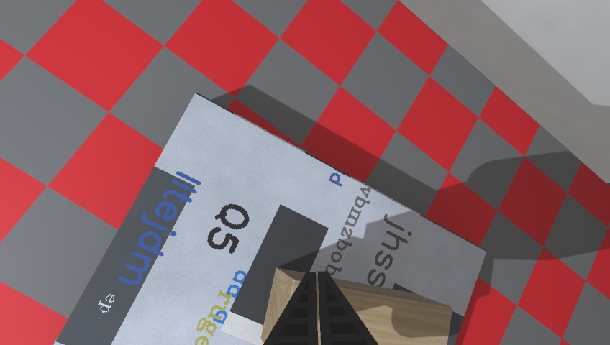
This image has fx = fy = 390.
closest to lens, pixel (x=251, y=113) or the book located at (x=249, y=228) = book located at (x=249, y=228)
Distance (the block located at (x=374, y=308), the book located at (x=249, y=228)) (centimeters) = 6.7
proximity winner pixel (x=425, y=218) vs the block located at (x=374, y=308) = block located at (x=374, y=308)
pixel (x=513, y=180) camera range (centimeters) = 27.1
